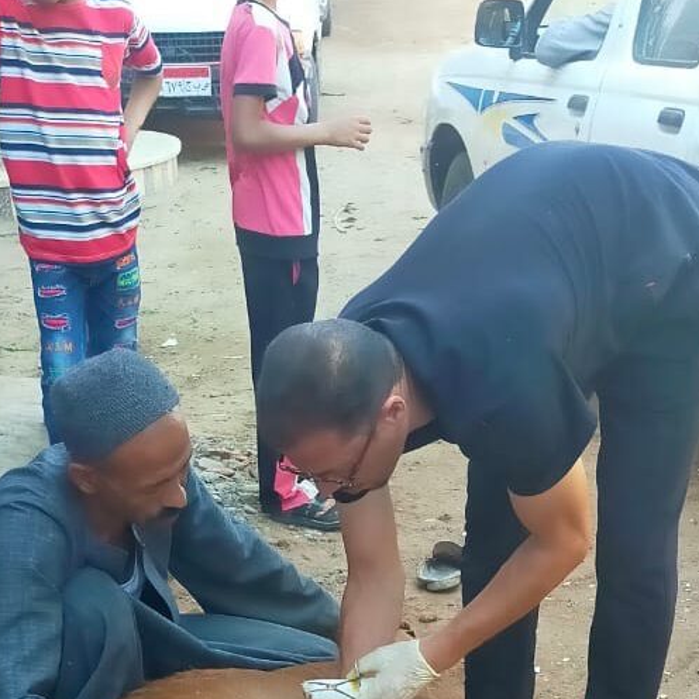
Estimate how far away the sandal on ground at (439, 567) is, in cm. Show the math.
Endpoints: (440, 541), (440, 593)
Actual size ≈ 19.1 cm
Apparent size = 593 - 541 = 52 px
Focal length ≈ 1340 px
Depth = focal length · actual size / apparent size = 1340 · 19.1 / 52 = 492.2 cm
